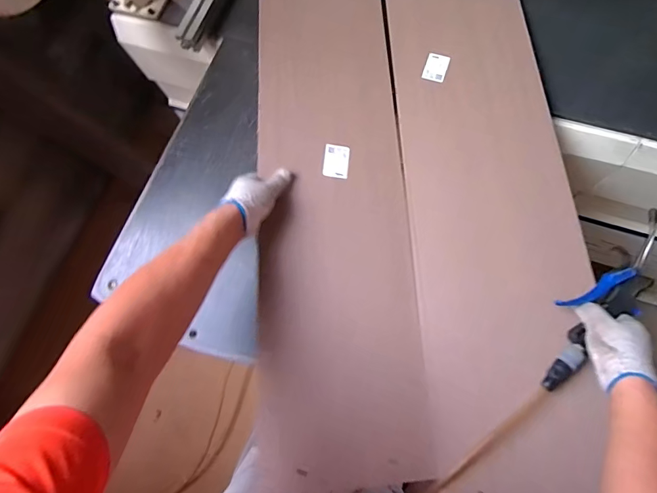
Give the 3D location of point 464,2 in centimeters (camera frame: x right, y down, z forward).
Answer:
(27.5, -49.6, 75.2)

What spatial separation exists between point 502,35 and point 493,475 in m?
0.746

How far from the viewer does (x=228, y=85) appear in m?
0.790

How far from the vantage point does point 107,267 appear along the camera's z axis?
70.7cm

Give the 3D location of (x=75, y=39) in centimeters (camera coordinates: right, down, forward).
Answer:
(-80.8, -66.9, 125.7)

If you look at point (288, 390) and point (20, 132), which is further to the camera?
point (20, 132)

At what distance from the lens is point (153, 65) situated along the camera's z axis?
100.4 centimetres

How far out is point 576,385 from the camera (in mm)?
563

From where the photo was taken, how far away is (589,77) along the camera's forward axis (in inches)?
32.31

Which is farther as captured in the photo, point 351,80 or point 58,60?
point 58,60

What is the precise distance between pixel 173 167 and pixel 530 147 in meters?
0.650

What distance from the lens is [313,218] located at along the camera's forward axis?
0.652m

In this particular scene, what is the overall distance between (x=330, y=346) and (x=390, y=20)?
64.1cm

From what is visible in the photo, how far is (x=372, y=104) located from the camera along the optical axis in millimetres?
717

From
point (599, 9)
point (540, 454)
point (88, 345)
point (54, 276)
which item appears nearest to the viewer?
point (88, 345)

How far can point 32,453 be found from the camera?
0.960 feet

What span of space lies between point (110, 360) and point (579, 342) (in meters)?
0.580

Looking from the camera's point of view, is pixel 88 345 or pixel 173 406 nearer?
pixel 88 345

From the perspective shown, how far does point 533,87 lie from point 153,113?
1.512 m

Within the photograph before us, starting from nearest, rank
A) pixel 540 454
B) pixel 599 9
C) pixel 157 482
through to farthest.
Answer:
pixel 540 454 < pixel 599 9 < pixel 157 482

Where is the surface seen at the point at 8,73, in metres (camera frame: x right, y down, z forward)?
(-0.887, -0.488, 1.110)

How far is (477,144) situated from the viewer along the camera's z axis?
2.230ft

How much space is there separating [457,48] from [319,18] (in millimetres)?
283
